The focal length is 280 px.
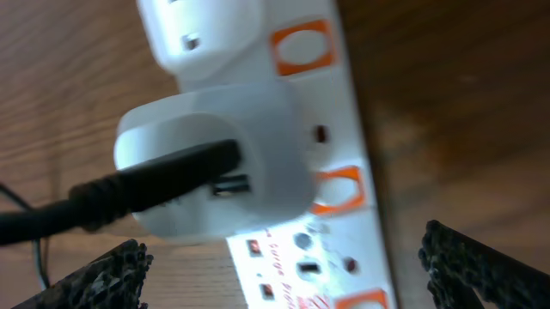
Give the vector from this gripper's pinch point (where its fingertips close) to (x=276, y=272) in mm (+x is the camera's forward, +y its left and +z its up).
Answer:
(32, -2, -20)

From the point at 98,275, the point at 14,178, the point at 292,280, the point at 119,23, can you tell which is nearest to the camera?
the point at 98,275

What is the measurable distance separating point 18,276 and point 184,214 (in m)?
0.261

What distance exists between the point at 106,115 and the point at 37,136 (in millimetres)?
67

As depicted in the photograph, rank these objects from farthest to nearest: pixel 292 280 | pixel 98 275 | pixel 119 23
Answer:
pixel 119 23 → pixel 292 280 → pixel 98 275

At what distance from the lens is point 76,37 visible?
0.160 meters

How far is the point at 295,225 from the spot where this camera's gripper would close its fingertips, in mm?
25

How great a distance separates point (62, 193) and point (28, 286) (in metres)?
0.113

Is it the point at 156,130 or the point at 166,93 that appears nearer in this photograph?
the point at 156,130

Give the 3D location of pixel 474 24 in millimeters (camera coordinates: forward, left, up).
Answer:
(101, -74, 47)

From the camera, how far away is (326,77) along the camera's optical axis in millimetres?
102

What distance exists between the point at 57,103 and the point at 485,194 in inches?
9.44

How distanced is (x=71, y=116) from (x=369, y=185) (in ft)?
0.596

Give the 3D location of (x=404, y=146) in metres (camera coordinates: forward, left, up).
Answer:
(0.120, -0.057, 0.003)

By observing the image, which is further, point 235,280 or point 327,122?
point 235,280

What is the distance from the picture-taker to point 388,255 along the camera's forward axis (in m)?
0.133

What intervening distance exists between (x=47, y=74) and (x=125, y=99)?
2.40 inches

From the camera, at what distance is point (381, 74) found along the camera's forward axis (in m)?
0.114

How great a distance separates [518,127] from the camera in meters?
0.104

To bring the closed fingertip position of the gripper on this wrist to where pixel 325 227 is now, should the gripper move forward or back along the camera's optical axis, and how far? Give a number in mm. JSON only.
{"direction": "forward", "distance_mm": 20}

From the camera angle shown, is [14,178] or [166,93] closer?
[166,93]

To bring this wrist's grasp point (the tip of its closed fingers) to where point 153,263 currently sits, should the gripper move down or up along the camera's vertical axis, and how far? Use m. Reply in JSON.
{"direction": "down", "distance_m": 0.039}

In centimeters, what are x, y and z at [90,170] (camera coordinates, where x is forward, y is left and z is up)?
(18.2, 11.9, -1.1)

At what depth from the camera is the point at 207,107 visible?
7.9 centimetres

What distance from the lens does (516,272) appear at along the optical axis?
65mm

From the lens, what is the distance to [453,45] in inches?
4.11

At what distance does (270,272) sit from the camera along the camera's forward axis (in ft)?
0.419
